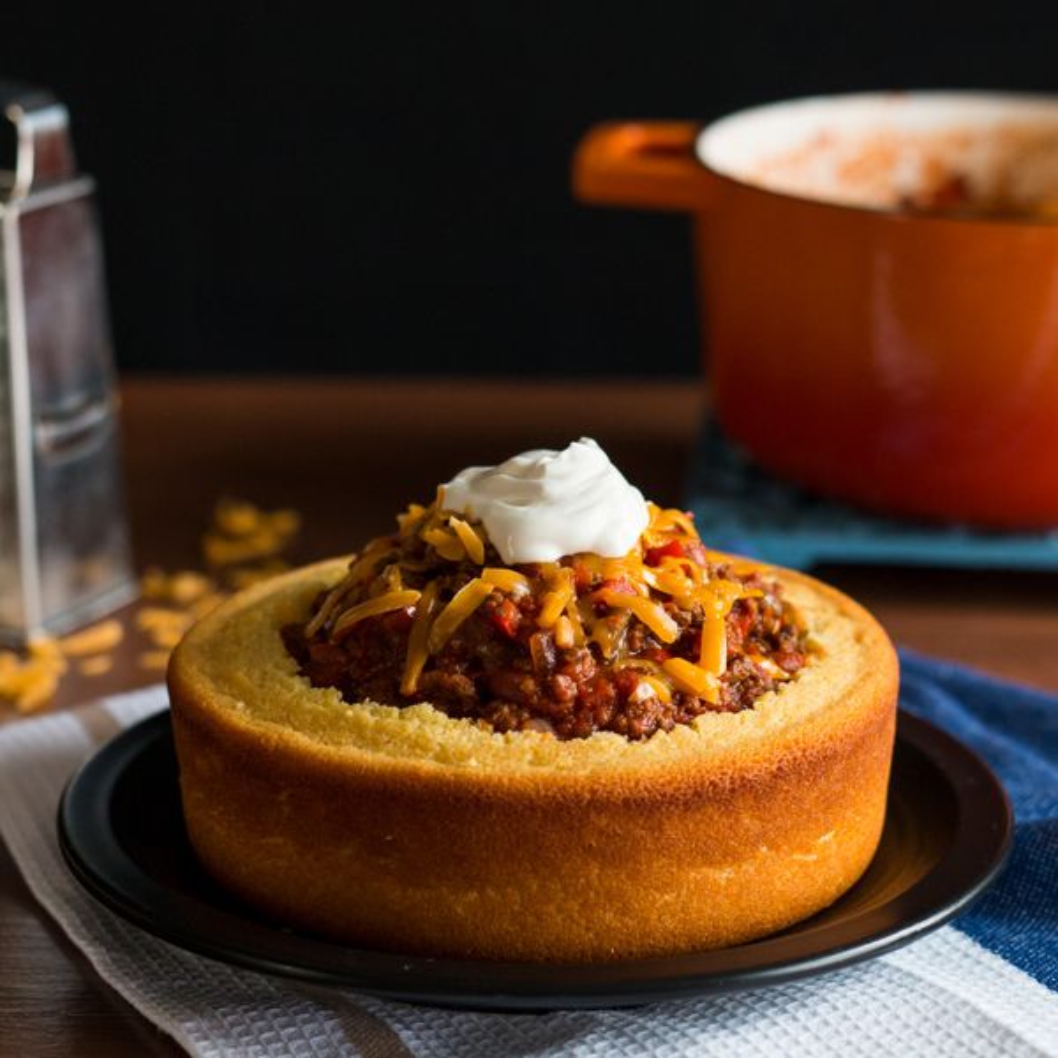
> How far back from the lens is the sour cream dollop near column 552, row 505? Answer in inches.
35.4 inches
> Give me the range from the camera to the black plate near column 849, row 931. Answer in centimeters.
85.1 centimeters
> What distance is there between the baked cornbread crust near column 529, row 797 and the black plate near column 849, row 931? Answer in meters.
0.097 meters
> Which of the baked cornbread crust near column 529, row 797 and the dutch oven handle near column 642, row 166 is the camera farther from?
the dutch oven handle
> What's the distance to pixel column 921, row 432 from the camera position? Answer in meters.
1.286 meters
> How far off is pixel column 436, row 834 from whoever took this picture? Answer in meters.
0.850 meters
